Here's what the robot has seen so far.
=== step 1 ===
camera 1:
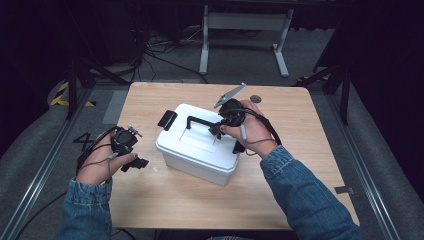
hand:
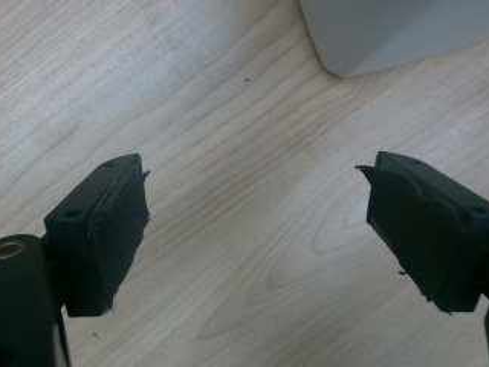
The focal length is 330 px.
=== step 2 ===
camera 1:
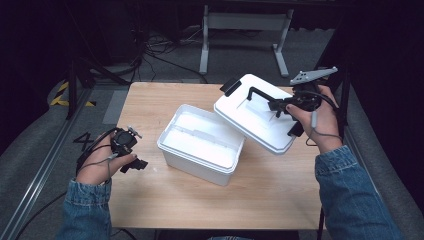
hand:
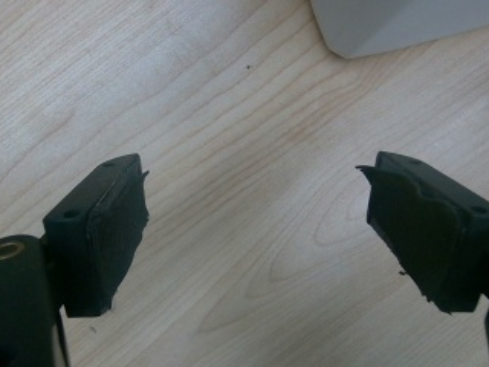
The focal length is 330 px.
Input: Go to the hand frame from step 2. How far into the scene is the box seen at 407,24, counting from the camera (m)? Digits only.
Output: 0.154
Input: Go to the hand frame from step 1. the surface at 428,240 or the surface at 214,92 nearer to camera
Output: surface at 428,240
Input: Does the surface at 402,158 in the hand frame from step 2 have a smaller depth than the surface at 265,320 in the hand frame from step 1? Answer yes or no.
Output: Yes
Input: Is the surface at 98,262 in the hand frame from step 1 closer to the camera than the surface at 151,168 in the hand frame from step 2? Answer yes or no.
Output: Yes
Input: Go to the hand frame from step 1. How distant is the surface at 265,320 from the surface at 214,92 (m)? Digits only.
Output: 0.127
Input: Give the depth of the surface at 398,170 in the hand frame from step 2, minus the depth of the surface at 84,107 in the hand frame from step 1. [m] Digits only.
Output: -0.078
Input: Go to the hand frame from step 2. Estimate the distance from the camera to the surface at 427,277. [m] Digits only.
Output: 0.084
